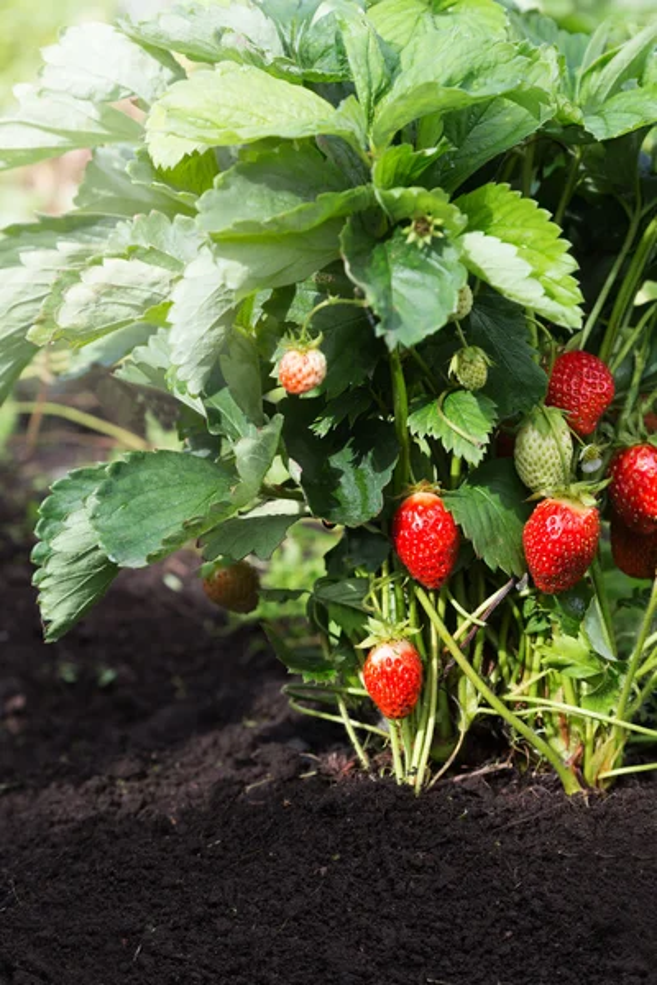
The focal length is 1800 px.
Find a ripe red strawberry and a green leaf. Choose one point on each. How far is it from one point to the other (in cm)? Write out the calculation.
Ripe red strawberry: pixel (426, 539), depth ≈ 72.0 cm
Green leaf: pixel (235, 112), depth ≈ 64.6 cm
Difference in the image plane ≈ 17.1 cm
Depth difference = 72.0 - 64.6 = 7.4 cm
Straight-line distance = sqrt(difference in the image plane^2 + depth difference^2) = sqrt(17.1^2 + 7.4^2) = 18.6 cm
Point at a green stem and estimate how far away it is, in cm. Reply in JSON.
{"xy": [496, 701], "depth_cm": 74.3}
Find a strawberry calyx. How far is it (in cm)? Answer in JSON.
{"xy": [386, 632], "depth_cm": 74.9}
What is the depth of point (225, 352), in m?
0.704
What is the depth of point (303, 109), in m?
0.655
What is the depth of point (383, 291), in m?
0.639
